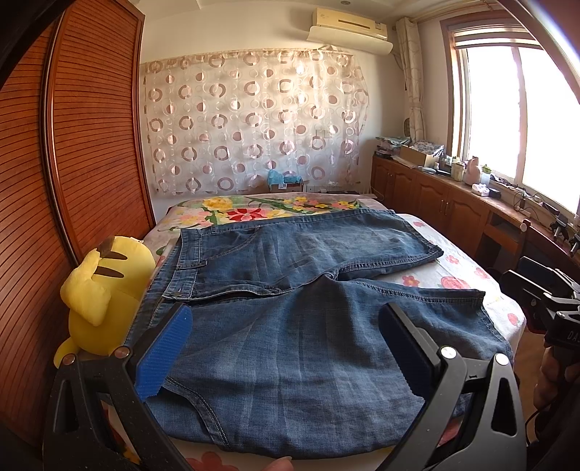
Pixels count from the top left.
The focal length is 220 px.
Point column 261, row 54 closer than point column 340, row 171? Yes
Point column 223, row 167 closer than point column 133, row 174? No
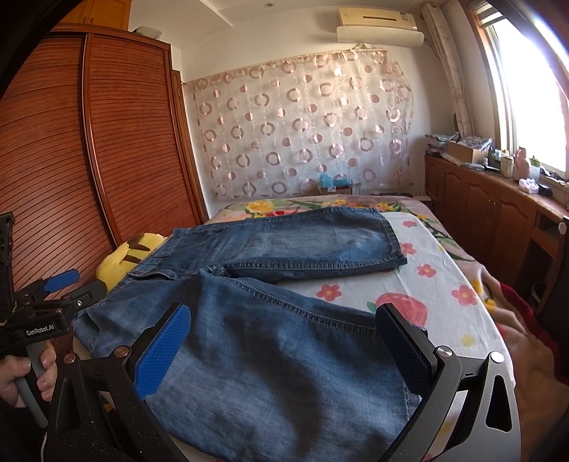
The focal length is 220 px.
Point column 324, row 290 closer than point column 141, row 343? No
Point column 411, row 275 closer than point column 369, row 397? No
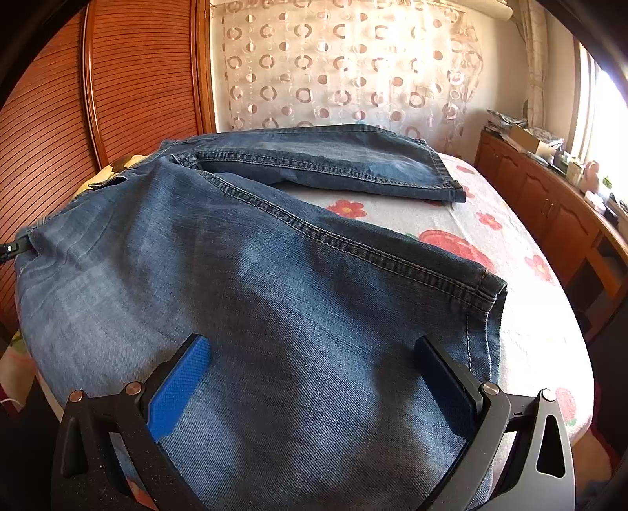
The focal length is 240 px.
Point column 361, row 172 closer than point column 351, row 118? Yes
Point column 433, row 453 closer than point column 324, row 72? Yes
